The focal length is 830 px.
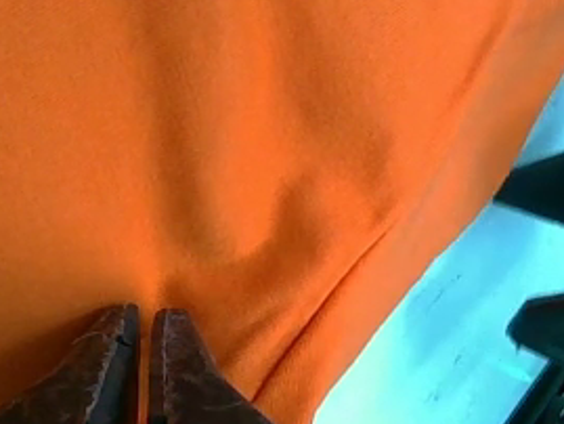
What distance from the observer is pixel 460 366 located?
333 mm

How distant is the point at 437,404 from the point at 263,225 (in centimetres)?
19.3

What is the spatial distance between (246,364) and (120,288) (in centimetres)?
3.6

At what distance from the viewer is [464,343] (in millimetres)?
328

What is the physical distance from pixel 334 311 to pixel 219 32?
0.237 feet

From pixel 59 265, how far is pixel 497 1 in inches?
4.91

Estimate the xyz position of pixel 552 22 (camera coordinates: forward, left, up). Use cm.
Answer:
(23.6, -7.3, 5.2)

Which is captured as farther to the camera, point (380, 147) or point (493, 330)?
point (493, 330)

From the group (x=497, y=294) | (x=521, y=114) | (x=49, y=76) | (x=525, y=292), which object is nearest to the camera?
(x=49, y=76)

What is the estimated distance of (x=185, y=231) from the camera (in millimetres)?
148

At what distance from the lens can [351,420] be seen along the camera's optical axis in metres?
0.261

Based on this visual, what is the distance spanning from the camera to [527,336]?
23.6 centimetres

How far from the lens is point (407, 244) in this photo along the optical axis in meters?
0.200

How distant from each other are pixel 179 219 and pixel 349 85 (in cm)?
4.4

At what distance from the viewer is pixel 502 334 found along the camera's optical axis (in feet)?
1.202

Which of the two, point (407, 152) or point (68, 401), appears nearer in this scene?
point (68, 401)

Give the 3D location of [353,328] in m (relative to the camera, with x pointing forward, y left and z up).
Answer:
(0.191, -0.016, -0.027)

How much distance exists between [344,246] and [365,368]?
0.091 m

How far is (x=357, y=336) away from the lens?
194 mm

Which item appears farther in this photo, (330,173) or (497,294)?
(497,294)

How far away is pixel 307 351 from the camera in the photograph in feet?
0.588

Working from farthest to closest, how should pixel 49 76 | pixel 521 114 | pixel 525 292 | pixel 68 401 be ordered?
1. pixel 525 292
2. pixel 521 114
3. pixel 49 76
4. pixel 68 401

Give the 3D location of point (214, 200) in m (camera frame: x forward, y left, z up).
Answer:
(0.149, 0.012, 0.002)
